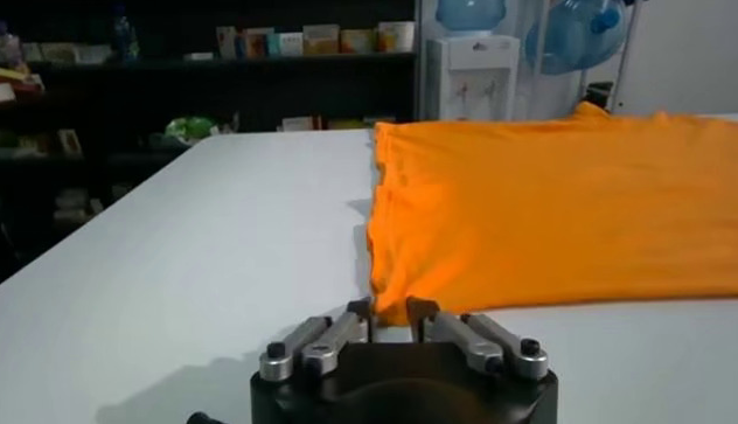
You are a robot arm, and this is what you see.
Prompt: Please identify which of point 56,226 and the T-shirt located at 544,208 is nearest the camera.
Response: The T-shirt located at 544,208.

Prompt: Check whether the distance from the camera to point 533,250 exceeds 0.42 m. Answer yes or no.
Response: No.

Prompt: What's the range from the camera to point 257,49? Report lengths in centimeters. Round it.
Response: 167 cm.

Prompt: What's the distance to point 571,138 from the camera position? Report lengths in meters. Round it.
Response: 0.51 m.

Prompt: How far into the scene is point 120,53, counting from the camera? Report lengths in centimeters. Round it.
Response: 157 cm.

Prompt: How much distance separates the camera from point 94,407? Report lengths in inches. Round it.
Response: 7 in.

